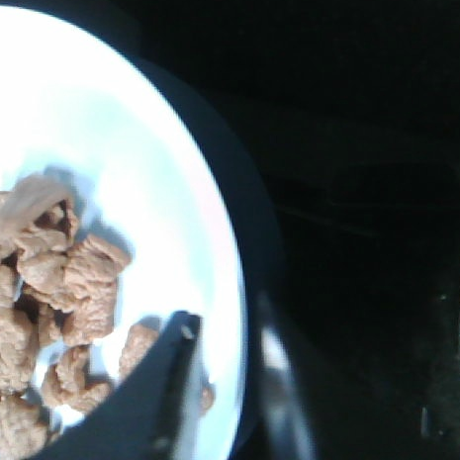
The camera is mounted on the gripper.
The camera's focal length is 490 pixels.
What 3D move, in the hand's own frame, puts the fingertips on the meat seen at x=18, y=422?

Move 0.072 metres left, 0.056 metres down and 0.034 metres forward.

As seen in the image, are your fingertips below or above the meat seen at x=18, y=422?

In the image, the fingertips are above the meat seen at x=18, y=422.

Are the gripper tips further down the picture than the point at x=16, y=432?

No.

